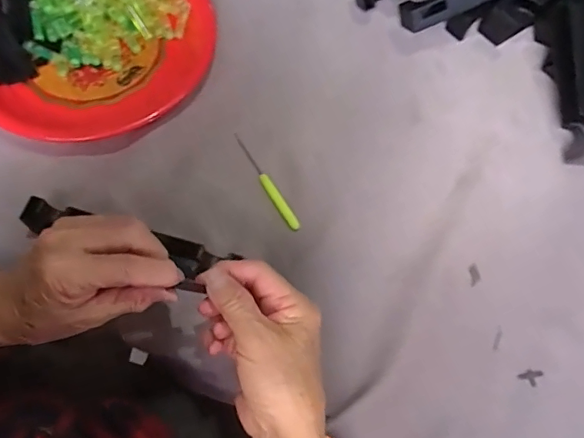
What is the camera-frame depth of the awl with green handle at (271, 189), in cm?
47.1
